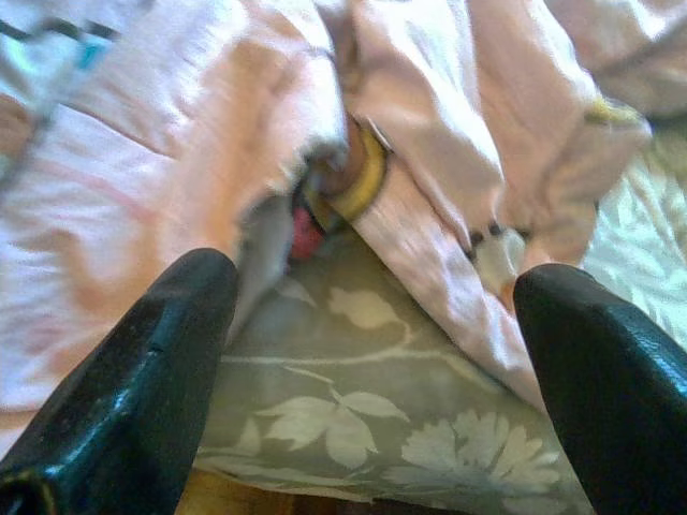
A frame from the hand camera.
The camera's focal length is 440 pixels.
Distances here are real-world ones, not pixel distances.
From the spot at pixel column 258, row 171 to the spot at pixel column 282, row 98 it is 0.044m.
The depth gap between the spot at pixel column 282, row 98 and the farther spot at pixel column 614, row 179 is 0.070m.
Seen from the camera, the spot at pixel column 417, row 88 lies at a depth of 0.236m.
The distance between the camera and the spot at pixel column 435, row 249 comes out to 0.249m.
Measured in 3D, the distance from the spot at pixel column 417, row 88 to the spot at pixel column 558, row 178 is 0.112m.
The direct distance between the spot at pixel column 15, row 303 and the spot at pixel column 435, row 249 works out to 0.220m.
